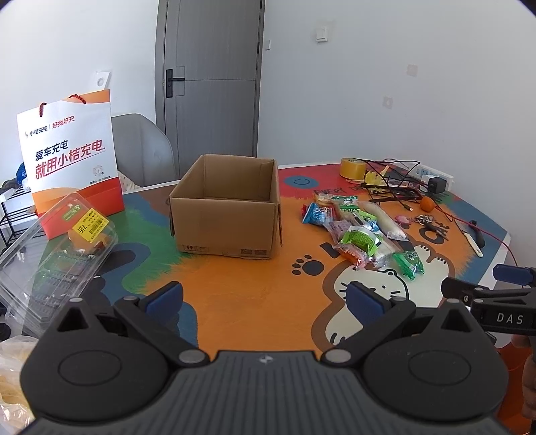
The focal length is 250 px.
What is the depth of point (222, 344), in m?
0.252
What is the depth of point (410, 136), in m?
0.856
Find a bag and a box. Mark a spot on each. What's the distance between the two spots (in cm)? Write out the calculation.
Bag: pixel (70, 157), depth ~ 35.2 cm
Box: pixel (227, 207), depth ~ 32.7 cm
Difference in the image plane ~ 33.5 cm
Depth difference = 35.2 - 32.7 = 2.5 cm
Straight-line distance = sqrt(difference in the image plane**2 + depth difference**2) = sqrt(33.5**2 + 2.5**2) = 33.6 cm
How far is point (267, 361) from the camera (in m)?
0.058
